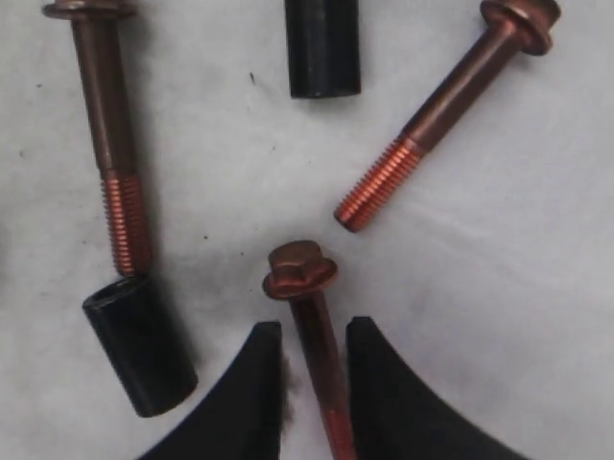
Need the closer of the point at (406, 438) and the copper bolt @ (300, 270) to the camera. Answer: The point at (406, 438).
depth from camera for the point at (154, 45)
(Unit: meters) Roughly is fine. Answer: 0.13 meters.
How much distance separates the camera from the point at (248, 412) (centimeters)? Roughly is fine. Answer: 7 centimeters.
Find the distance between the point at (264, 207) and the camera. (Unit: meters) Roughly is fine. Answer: 0.14 meters.
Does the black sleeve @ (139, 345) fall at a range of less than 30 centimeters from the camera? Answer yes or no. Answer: Yes.
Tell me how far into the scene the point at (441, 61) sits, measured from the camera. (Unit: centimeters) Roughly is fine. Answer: 13 centimeters.
